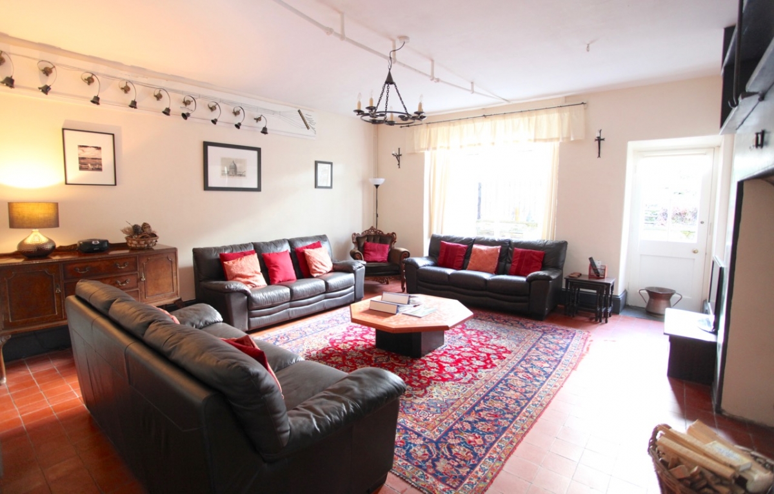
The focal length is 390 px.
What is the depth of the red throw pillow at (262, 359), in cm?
174.7
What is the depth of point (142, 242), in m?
3.779
